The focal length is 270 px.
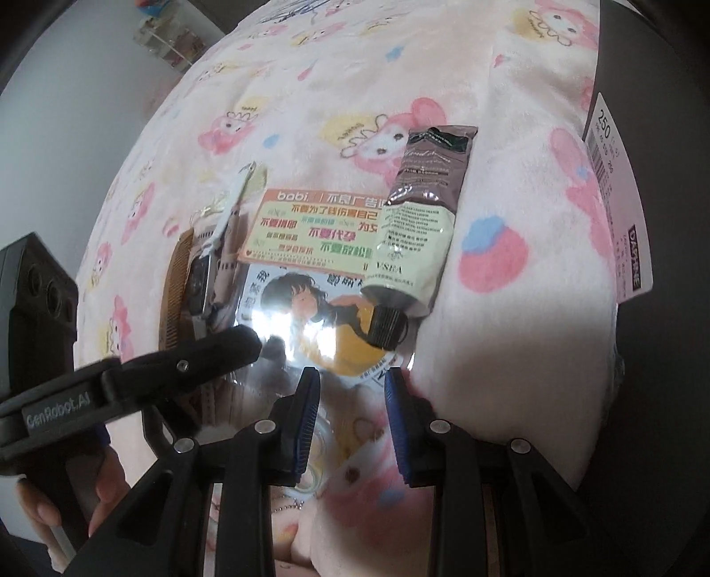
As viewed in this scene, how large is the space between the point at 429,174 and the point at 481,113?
6.3 cm

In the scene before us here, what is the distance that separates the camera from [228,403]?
0.480ft

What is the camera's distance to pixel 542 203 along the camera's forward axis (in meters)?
0.08

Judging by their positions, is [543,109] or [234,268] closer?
[543,109]

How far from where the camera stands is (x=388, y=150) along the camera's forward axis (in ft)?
0.50

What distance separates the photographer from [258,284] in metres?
0.15

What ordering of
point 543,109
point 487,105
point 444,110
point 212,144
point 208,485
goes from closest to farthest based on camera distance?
point 208,485 → point 543,109 → point 487,105 → point 444,110 → point 212,144

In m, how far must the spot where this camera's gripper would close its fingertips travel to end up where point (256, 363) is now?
0.06

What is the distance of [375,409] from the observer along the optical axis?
0.11 metres

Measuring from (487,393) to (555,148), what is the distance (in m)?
0.11

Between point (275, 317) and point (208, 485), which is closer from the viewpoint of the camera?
point (208, 485)

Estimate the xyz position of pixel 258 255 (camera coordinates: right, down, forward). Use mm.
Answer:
(-56, -28, 157)

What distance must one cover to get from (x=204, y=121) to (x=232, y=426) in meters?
0.33

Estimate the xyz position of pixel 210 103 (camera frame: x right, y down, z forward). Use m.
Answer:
(-0.185, -0.259, 0.251)

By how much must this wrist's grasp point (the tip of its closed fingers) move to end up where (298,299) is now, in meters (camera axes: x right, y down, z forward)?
(-0.029, -0.038, 0.011)

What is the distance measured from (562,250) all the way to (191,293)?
20.8 centimetres

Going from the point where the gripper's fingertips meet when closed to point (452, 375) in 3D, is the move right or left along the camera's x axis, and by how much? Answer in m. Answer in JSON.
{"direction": "right", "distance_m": 0.035}

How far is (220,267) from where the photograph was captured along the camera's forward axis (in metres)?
0.16

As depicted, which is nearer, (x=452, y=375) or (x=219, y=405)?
(x=452, y=375)

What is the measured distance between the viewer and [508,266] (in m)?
0.09

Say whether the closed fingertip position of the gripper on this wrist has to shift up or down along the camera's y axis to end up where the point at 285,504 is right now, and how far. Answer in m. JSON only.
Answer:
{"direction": "down", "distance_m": 0.073}

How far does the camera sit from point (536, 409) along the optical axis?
0.07 meters

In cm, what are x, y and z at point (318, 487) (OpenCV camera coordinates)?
(-1.6, 9.1, 11.2)

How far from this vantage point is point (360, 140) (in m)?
0.16

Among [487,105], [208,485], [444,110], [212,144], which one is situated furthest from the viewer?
[212,144]

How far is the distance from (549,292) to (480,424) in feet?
0.17

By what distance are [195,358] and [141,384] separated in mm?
26
